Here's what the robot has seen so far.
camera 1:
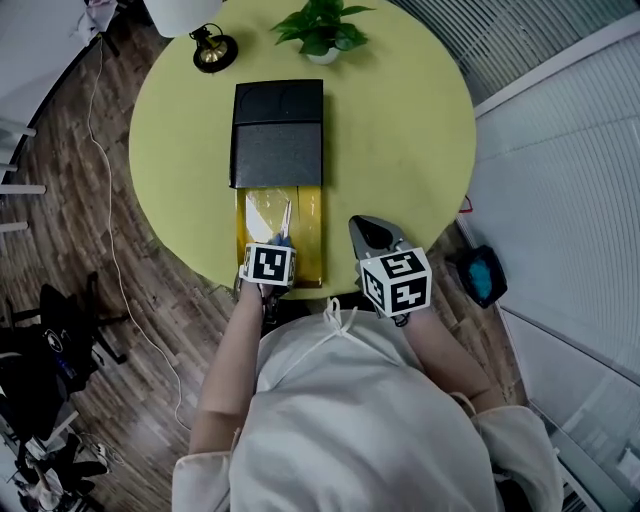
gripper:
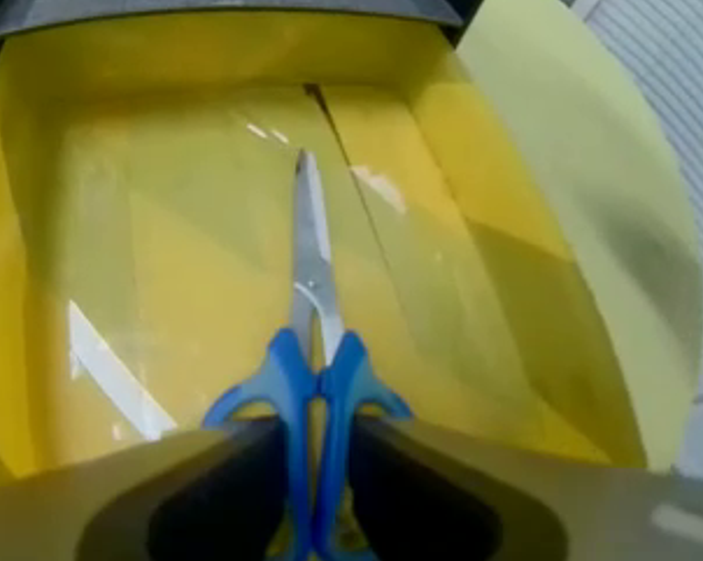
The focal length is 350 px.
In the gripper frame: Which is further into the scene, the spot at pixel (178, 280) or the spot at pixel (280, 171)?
spot at pixel (280, 171)

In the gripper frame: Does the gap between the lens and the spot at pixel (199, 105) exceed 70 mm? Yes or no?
yes

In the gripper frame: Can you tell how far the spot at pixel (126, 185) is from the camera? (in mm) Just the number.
121

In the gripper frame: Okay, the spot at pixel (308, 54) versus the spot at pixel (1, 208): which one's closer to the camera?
spot at pixel (1, 208)

